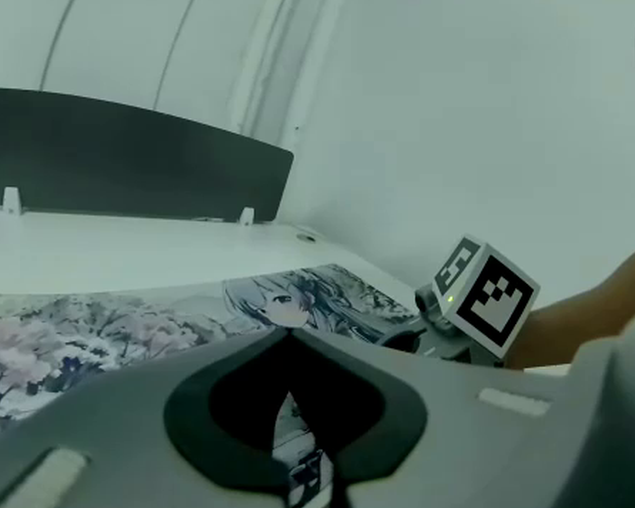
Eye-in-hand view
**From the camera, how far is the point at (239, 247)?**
47.8 cm

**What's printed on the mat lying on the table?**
It has an anime-style character with long hair and pale blossoms.

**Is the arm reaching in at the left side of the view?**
No, it's at the right.

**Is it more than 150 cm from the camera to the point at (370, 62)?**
No

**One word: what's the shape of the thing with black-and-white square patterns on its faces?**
Cube

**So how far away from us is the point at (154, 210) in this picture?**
41.8 cm

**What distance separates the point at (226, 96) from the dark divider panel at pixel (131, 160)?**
34.9 cm

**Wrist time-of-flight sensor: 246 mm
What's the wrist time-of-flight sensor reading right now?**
246 mm

